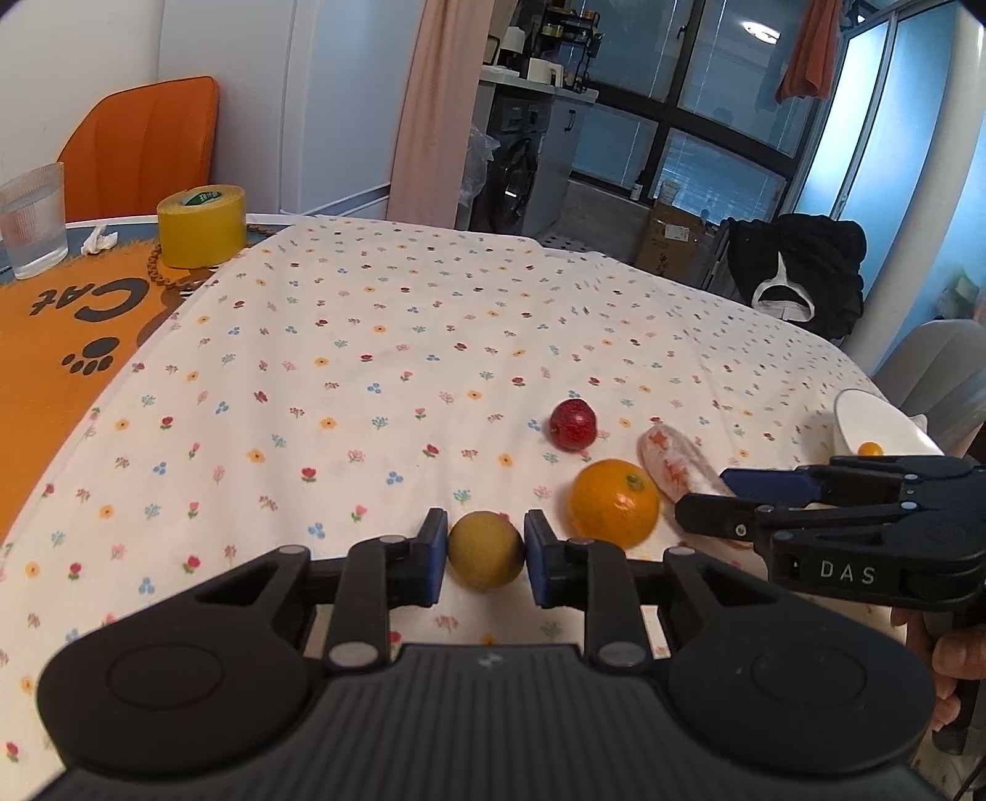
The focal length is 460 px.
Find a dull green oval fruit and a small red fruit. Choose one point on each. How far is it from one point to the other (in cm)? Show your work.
Dull green oval fruit: at (484, 543), depth ≈ 13.7 cm
Small red fruit: at (573, 418), depth ≈ 21.9 cm
Gap across the image ≈ 5.6 cm
Depth gap = 21.9 − 13.7 = 8.2 cm
Distance = √(gap across the image² + depth gap²) = √(5.6² + 8.2²) = 9.9 cm
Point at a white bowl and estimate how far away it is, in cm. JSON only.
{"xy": [864, 418], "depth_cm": 28.1}
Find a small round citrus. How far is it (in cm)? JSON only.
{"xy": [614, 501], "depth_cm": 17.2}
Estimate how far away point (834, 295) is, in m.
0.90
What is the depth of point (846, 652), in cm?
4.7
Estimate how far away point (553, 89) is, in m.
1.55
